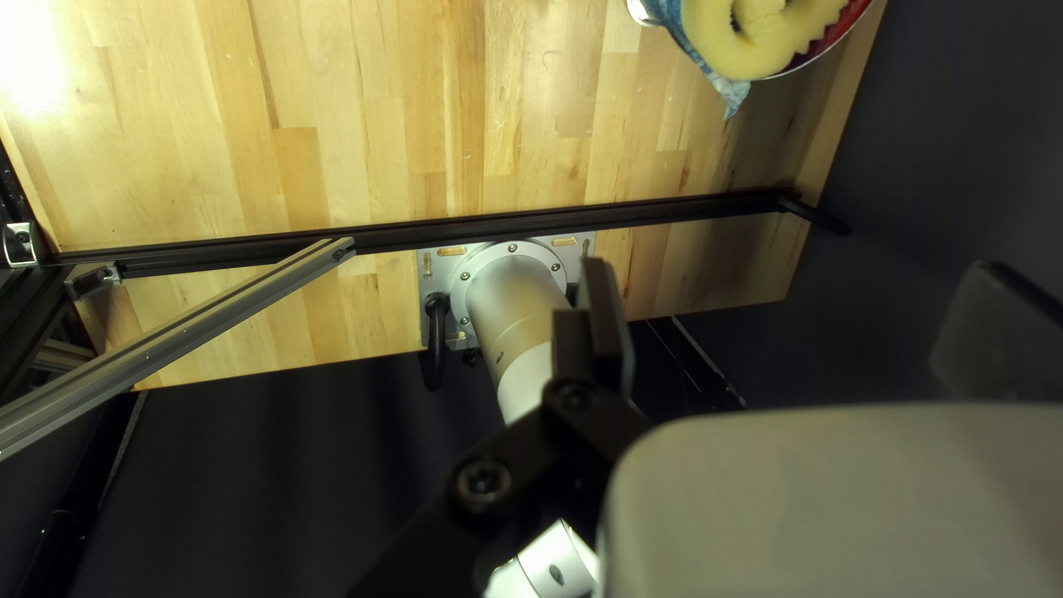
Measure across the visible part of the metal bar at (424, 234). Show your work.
Real span ≈ 64.3 cm
Edge pixels: (117, 263), (780, 202)
Span in pixels = √((780 − 117)² + (263 − 202)²) = 666 px
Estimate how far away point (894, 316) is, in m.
0.623
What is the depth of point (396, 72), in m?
0.480
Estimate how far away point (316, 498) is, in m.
0.730
